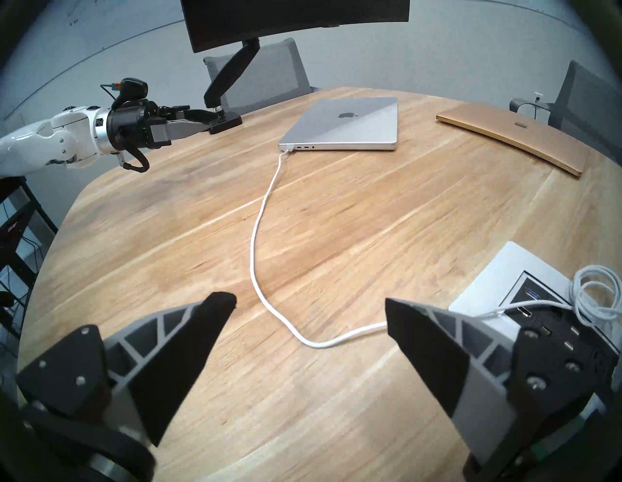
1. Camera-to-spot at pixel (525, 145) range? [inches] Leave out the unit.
13.3
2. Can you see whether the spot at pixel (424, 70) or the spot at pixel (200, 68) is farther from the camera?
spot at pixel (424, 70)
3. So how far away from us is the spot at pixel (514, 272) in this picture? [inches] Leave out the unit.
7.7
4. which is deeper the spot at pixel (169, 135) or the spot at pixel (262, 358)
spot at pixel (169, 135)
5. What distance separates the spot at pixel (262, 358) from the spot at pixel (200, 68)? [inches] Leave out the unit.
76.4
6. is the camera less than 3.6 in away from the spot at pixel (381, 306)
no
